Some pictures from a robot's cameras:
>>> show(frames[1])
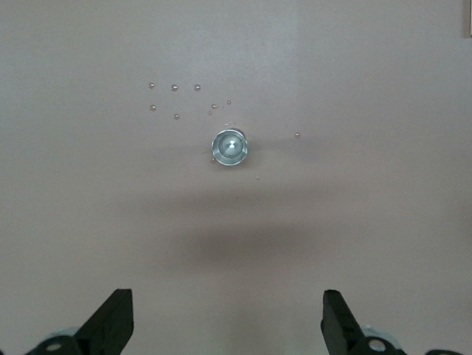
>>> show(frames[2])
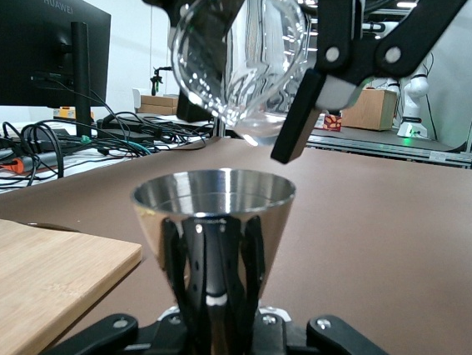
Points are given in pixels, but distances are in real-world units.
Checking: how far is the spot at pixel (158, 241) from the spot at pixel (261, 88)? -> 13.9 cm.
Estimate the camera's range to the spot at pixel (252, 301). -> 8.7 cm.
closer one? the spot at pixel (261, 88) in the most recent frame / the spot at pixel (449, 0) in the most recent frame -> The spot at pixel (449, 0) in the most recent frame.
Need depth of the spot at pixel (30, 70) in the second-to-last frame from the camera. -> 52.5 cm.
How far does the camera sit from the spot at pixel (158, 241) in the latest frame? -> 8.1 cm.
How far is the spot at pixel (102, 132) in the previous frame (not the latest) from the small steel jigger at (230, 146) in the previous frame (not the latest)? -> 24.2 cm.
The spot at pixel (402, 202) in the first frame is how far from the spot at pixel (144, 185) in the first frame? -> 45.4 cm.
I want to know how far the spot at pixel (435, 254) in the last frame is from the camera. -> 40.6 cm.
